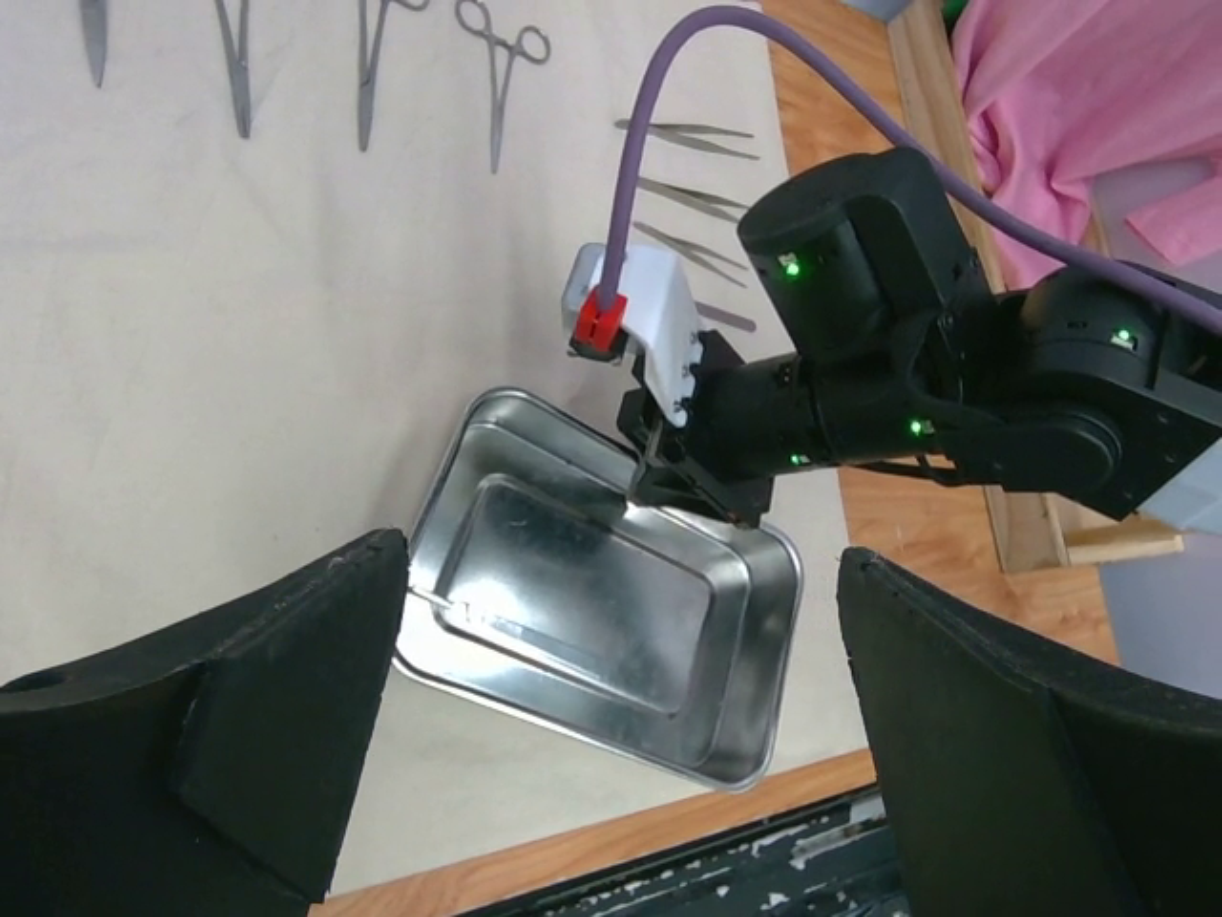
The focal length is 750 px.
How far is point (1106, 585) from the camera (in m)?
0.794
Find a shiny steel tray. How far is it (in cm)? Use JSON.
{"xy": [621, 625], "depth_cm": 44.6}
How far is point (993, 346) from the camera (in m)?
0.281
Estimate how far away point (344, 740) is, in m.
0.119
